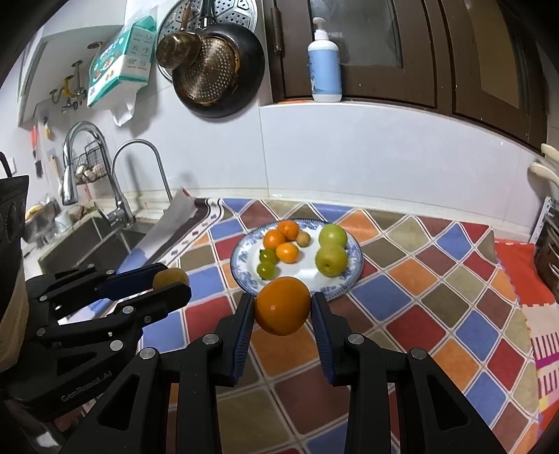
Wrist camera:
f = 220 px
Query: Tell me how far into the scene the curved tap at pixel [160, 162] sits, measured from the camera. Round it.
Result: about 41 cm
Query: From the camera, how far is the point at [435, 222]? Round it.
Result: about 35 cm
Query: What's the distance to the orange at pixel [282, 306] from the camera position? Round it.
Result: about 11 cm
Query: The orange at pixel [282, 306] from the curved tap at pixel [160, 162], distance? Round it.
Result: about 46 cm
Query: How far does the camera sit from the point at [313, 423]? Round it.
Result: about 15 cm
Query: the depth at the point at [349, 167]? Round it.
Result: about 39 cm
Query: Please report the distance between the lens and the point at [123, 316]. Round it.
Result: about 9 cm
